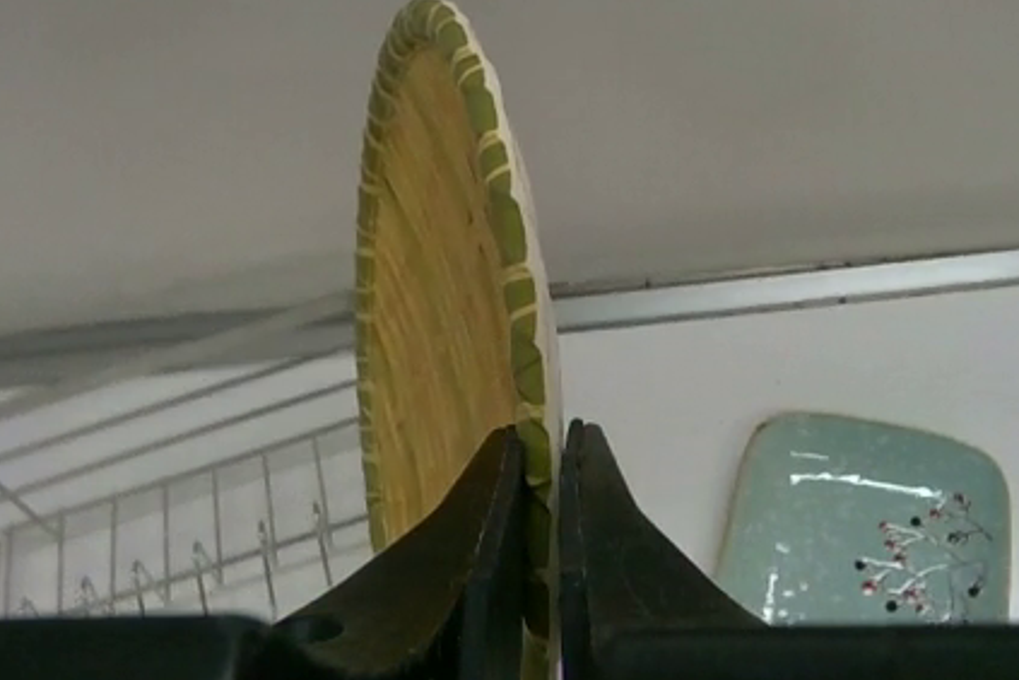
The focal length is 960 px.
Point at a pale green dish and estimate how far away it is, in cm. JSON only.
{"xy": [863, 519], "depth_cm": 48.5}
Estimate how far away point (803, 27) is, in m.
0.459
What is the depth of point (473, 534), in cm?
9.9
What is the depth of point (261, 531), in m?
0.535
